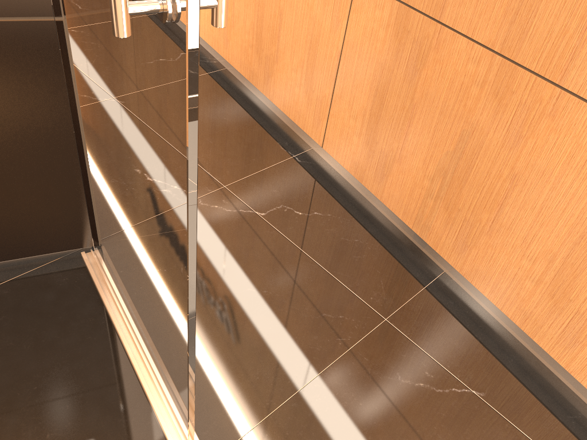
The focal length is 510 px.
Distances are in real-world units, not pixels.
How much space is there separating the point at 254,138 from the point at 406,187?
98 centimetres

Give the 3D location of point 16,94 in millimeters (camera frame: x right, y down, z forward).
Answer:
(-809, -368, 1487)

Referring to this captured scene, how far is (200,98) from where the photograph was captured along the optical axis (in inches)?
120

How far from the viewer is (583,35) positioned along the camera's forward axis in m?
1.41

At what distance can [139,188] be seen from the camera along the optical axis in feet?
3.71

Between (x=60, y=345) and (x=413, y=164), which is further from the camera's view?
(x=413, y=164)

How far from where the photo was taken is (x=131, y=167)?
3.72 ft

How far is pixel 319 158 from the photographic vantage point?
2.73 metres

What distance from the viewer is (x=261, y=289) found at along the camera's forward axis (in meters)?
1.99

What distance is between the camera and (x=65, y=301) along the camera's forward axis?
1824mm

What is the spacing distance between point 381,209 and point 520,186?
81 centimetres

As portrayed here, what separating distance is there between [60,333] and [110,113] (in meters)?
0.92

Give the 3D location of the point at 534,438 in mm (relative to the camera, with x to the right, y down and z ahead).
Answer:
(790, 717, 1667)

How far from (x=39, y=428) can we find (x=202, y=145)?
1.58m

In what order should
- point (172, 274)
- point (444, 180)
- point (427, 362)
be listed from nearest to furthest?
point (172, 274)
point (427, 362)
point (444, 180)

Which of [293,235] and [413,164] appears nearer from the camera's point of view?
[413,164]

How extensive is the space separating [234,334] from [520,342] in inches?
43.3

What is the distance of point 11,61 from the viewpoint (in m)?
1.42

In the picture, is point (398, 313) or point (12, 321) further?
point (398, 313)

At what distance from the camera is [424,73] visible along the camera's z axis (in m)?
1.92

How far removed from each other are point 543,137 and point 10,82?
1608mm

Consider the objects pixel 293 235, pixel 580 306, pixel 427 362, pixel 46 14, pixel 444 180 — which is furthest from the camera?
pixel 293 235

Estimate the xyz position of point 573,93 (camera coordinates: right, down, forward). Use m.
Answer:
(0.82, -0.37, 1.48)
